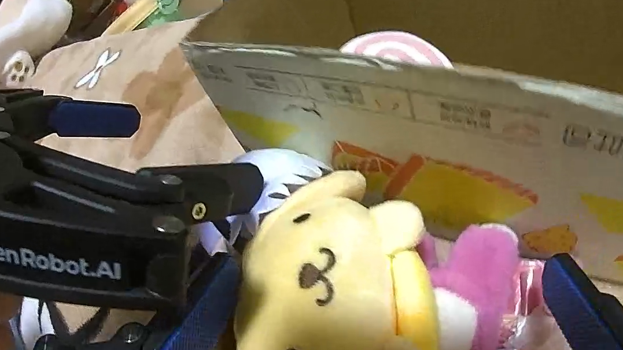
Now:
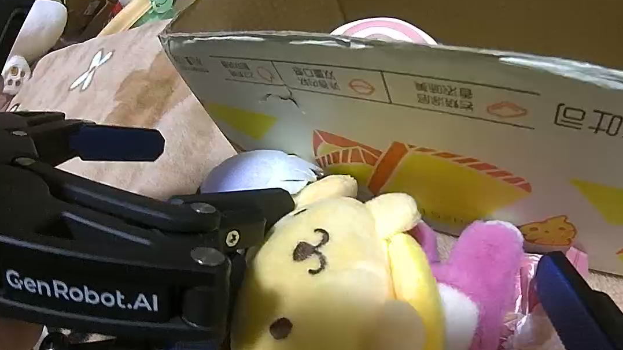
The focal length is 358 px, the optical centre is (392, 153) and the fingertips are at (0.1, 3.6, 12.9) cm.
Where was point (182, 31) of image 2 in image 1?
[205, 40]
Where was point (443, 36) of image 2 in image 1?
[455, 53]
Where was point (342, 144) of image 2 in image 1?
[361, 155]
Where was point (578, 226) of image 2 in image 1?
[579, 235]
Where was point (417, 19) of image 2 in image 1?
[429, 35]
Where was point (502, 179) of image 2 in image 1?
[512, 191]
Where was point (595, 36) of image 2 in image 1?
[599, 57]
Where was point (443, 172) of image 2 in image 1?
[457, 183]
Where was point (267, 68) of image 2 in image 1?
[294, 81]
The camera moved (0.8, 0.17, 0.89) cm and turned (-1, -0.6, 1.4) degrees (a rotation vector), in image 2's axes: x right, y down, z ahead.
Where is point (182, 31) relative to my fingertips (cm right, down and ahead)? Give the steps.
In image 1: (205, 40)
Lens distortion: too large to triangulate
Estimated depth ≈ 14.7 cm
Right of the camera ≈ -10.4 cm
Down from the camera ≈ -6.0 cm
From the fingertips = (right, down, depth) - fingertips = (-10.4, -6.0, 14.7) - (0.1, 3.6, 12.9) = (-10.5, -9.6, 1.8) cm
Is that point where the fingertips would close? no
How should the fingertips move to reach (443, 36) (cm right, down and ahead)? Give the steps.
In image 1: (455, 53)
Lens distortion: too large to triangulate
Estimated depth ≈ 24.5 cm
Right of the camera ≈ 3.7 cm
Down from the camera ≈ -8.4 cm
From the fingertips = (right, down, depth) - fingertips = (3.7, -8.4, 24.5) - (0.1, 3.6, 12.9) = (3.6, -12.0, 11.6) cm
Is that point where the fingertips would close? no
